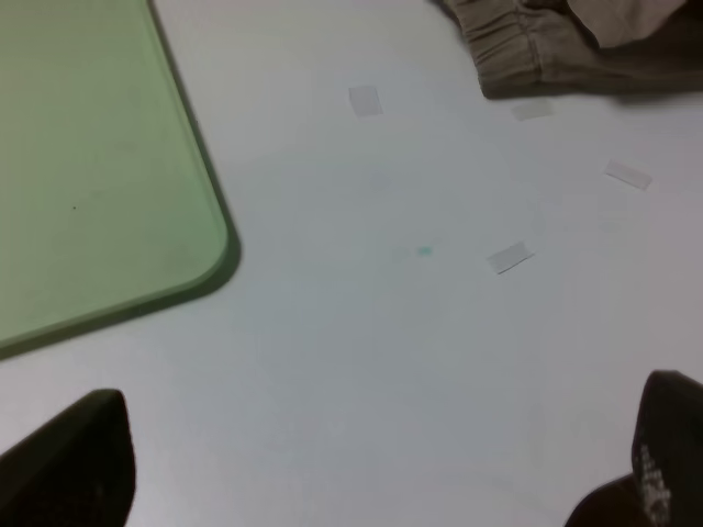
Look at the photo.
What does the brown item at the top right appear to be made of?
Fabric
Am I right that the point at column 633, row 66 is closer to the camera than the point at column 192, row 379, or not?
nope
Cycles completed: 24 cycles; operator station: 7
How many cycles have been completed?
24 cycles
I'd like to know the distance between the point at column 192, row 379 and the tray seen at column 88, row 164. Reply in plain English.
Straight line: 6.8 inches.
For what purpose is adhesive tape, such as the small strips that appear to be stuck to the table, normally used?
It is normally used to hold things in place or to mark positions on a surface.
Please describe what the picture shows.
The picture shows a pale tabletop with a green, tray-like object at the left, a piece of brown fabric at the top right, several small tape-like pieces on the surface, and dark gripper parts at the lower corners.
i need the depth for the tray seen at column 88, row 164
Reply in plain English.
About 17.4 inches from the camera.
